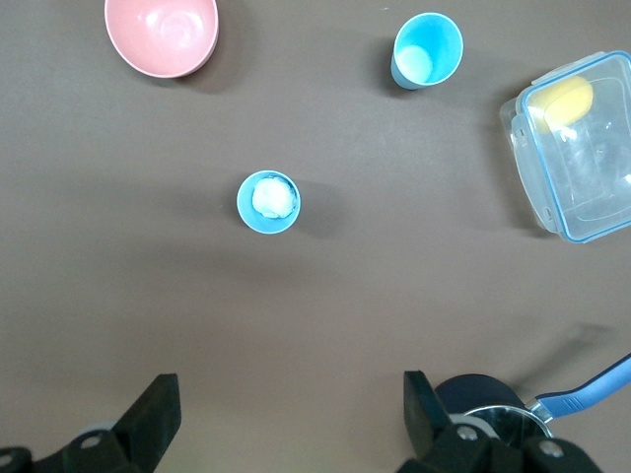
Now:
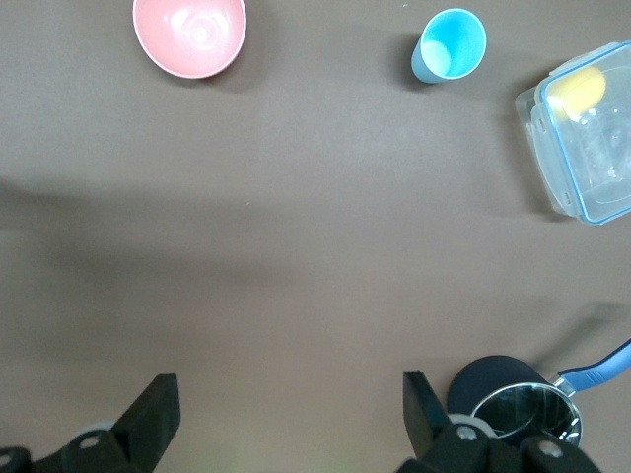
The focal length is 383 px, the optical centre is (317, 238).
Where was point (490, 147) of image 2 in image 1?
[472, 157]
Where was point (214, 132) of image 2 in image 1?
[188, 133]
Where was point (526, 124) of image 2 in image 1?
[510, 135]
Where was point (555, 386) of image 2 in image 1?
[531, 411]
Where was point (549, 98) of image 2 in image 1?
[530, 108]
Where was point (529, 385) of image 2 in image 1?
[504, 408]
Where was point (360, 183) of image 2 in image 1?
[335, 190]
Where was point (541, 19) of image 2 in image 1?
[529, 26]
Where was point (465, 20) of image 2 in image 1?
[443, 24]
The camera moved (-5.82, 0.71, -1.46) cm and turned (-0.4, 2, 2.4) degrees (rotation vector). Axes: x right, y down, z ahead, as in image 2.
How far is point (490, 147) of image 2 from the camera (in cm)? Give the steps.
In image 1: (472, 157)
Lens distortion: small
With the camera's turn undone = (472, 157) rotated by (0.4, -2, -2.4) degrees = (453, 149)
Disparity in x = 453 - 490 = -37 px
Pixels from centre = 453 - 317 = 136 px
Depth = (focal length × move right - pixels from centre × move ahead) / disparity = (383 × (-5.82) - 136 × (-1.46)) / (-37) = (-2229.06 - (-198.56)) / (-37) = -2030.5 / (-37) = 54.9 cm
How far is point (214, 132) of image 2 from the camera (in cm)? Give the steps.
In image 1: (188, 133)
Lens distortion: small
With the camera's turn undone = (188, 133) rotated by (0.4, -2, -2.4) degrees = (168, 135)
Disparity in x = 168 - 214 = -46 px
Pixels from centre = 168 - 317 = -149 px
Depth = (focal length × move right - pixels from centre × move ahead) / disparity = (383 × (-5.82) - (-149) × (-1.46)) / (-46) = (-2229.06 - 217.54) / (-46) = -2446.6 / (-46) = 53.2 cm
